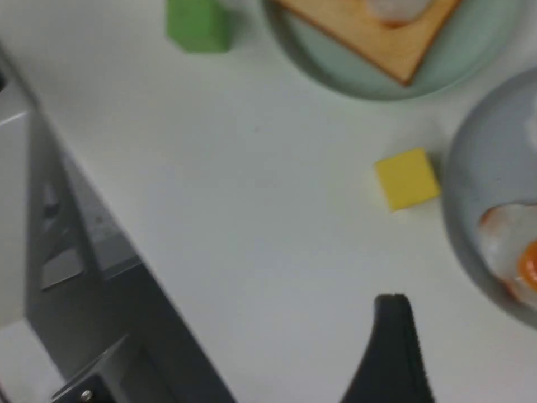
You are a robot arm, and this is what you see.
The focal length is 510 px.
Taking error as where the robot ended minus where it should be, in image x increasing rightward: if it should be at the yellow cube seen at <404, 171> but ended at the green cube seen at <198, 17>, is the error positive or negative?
Negative
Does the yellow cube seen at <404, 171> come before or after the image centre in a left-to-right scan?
After
